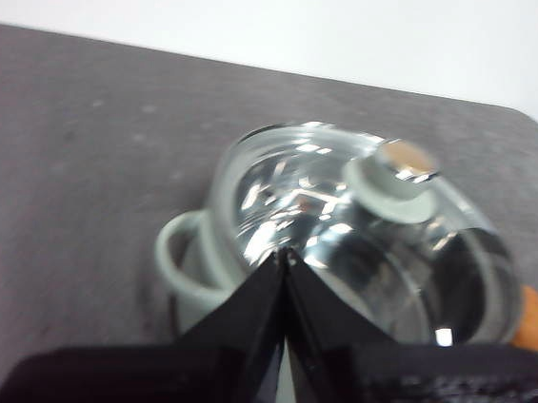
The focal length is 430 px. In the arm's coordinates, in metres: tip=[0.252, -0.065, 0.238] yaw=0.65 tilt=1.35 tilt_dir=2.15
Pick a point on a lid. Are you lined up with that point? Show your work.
Lid: pixel (364, 203)
Going straight down, the gripper lands: below the picture
Gap right in the picture ~ 0.076 m
Gap up in the picture ~ 0.137 m
Picture right, in the arm's axes = (cos(yaw), sin(yaw)) = (cos(0.65), sin(0.65)) = (0.796, 0.605)
Picture up, in the arm's axes = (-sin(yaw), cos(yaw)) = (-0.605, 0.796)
Move = gap right * picture right + gap up * picture up = 0.076 * (0.796, 0.605) + 0.137 * (-0.605, 0.796) = (-0.022, 0.155) m
New position = tip + move = (0.252, -0.065) + (-0.022, 0.155) = (0.230, 0.090) m
Length of the move = sqrt((-0.022)**2 + 0.155**2) = 0.157 m
Lined up (within 0.02 m)? 0.157 >= 0.02, so no
